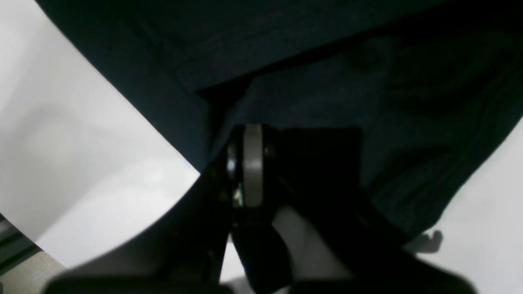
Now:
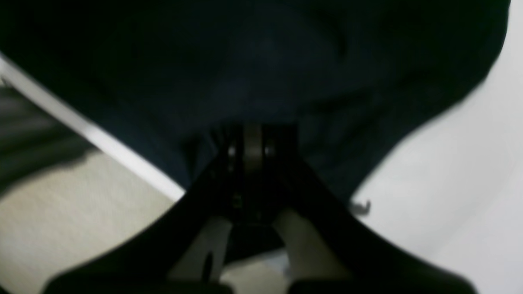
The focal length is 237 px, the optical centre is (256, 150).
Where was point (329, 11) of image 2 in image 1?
[295, 137]
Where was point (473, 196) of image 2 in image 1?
out of view
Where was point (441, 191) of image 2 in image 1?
out of view
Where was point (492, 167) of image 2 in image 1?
out of view
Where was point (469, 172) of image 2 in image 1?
out of view
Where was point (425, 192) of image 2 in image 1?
out of view
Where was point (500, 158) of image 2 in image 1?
out of view
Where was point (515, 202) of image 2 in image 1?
out of view
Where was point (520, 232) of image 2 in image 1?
out of view
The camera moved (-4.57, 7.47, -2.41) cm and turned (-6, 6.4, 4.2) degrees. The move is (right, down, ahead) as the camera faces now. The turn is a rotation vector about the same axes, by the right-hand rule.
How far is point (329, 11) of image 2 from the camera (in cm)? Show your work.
Same point in image 1: (295, 137)
Lens distortion: small
With the camera's turn undone = (295, 137) rotated by (6, -6.4, -4.2) degrees = (267, 110)
Disparity in y = 110 - 11 = 99 px
Pixels from centre = 110 - 150 = -40 px
Depth = (focal length × move down - pixels from centre × move ahead) / disparity = (237 × 7.47 - (-40) × (-2.41)) / 99 = (1770.39 - 96.4) / 99 = 1673.99 / 99 = 16.9 cm
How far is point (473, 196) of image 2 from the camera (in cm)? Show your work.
Same point in image 1: out of view, so can't triangulate
Depth ≈ 23.4 cm
